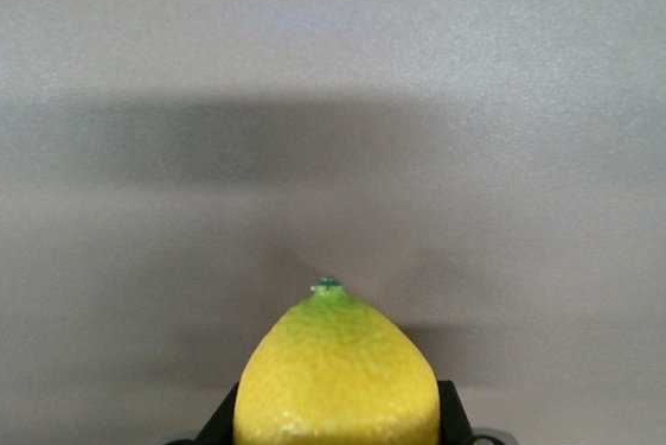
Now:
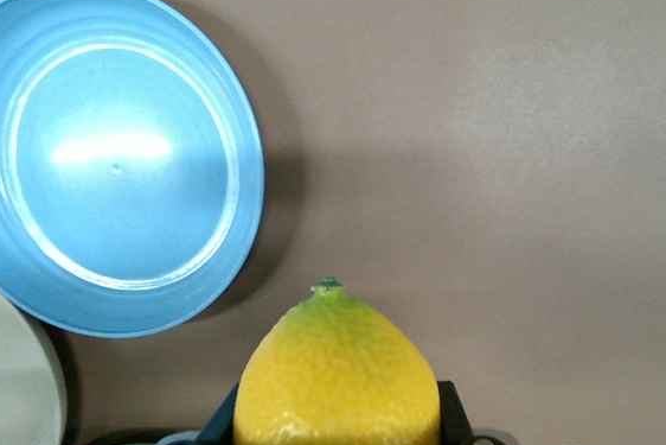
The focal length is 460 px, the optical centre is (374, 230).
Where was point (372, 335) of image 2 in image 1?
moved
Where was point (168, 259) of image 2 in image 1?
out of view
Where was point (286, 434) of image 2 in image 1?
moved
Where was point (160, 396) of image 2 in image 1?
out of view
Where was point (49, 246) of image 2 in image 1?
out of view
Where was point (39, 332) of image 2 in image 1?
out of view
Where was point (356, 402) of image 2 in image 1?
moved
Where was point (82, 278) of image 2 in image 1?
out of view
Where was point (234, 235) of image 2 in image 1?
out of view
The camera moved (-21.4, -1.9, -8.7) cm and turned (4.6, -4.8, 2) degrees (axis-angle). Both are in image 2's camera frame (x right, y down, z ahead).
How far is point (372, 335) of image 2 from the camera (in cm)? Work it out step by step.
In image 1: it moved, so can't triangulate
Depth by eye ≈ 12.2 cm
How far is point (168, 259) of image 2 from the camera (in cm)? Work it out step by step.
In image 1: out of view, so can't triangulate
Depth by eye ≈ 27.9 cm
